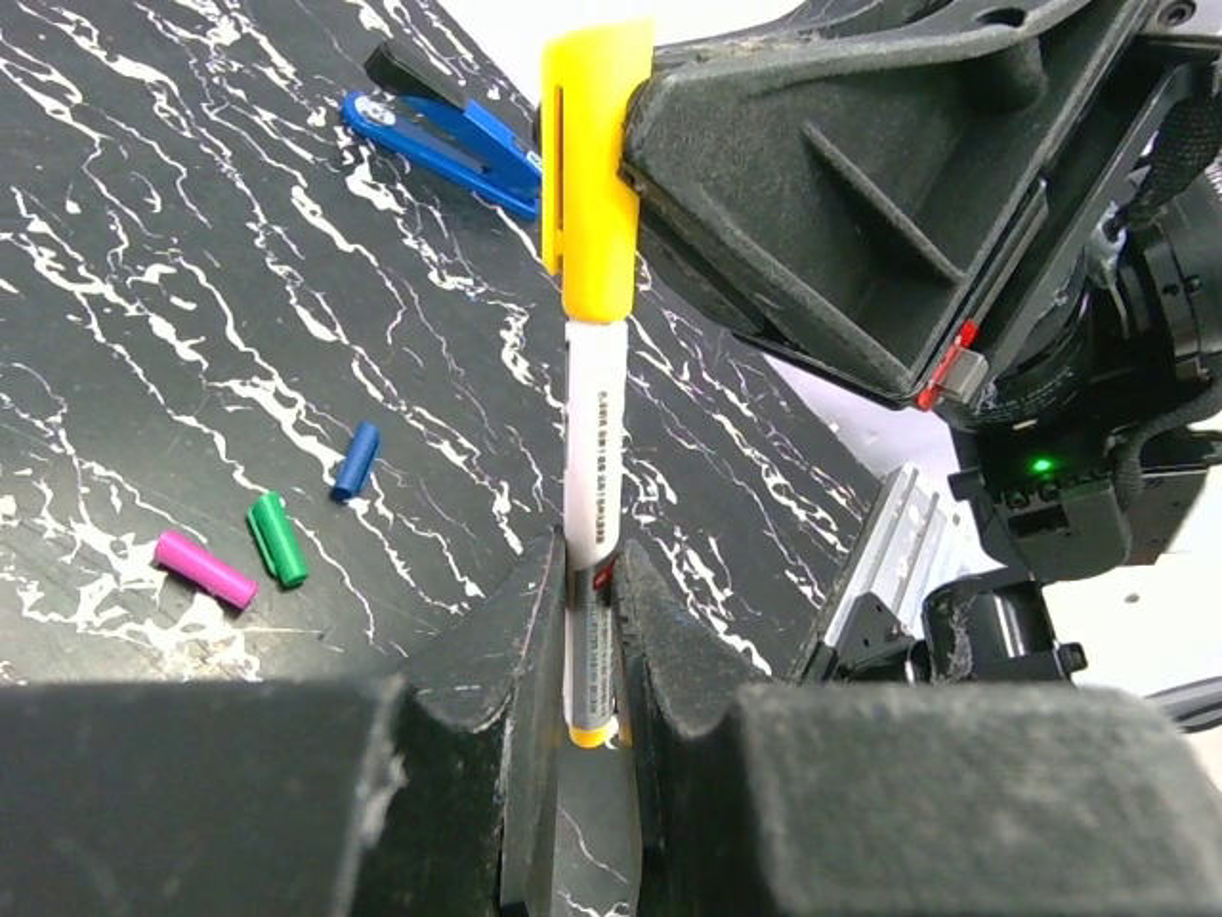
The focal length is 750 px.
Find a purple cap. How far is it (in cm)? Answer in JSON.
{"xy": [203, 570], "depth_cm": 29.6}
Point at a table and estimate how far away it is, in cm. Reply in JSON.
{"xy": [172, 306], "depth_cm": 36.1}
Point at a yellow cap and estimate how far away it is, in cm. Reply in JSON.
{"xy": [589, 172], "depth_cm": 10.3}
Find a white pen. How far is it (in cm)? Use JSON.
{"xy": [590, 449], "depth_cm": 12.9}
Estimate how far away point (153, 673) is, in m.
0.279
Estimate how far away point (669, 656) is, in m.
0.087
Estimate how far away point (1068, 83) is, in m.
0.139
